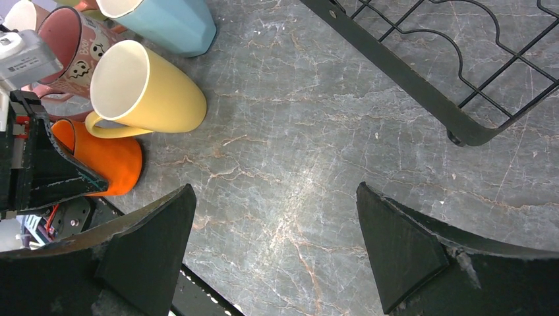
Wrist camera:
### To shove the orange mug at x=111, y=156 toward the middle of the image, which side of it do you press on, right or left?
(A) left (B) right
A

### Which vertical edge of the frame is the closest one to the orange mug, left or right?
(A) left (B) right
A

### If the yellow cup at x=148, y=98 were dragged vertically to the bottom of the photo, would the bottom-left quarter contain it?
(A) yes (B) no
A

